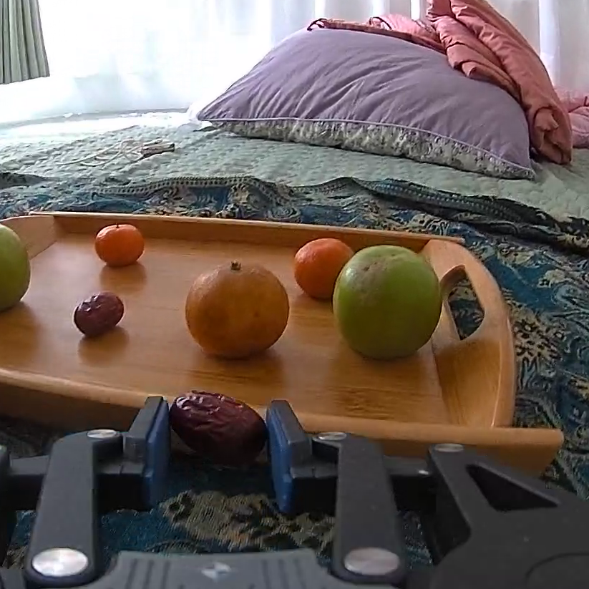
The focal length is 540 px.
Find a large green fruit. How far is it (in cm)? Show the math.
Location: (386, 300)
Endpoints: (387, 245), (387, 358)
Apparent span = 358 - 245 = 113 px
Actual span ≈ 5.7 cm
Depth = focal length · actual span / apparent span = 540 · 5.7 / 113 = 27.2 cm
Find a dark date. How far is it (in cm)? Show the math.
Location: (103, 310)
Endpoints: (75, 325), (122, 302)
Apparent span = √((122 - 75)² + (325 - 302)²) = 52 px
Actual span ≈ 3.0 cm
Depth = focal length · actual span / apparent span = 540 · 3.0 / 52 = 31.2 cm
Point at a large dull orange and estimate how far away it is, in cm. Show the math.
Location: (238, 304)
Endpoints: (189, 331), (285, 290)
Apparent span = √((285 - 189)² + (331 - 290)²) = 104 px
Actual span ≈ 5.2 cm
Depth = focal length · actual span / apparent span = 540 · 5.2 / 104 = 27.0 cm
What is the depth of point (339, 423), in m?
0.194
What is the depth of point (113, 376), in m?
0.264
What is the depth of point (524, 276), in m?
0.379
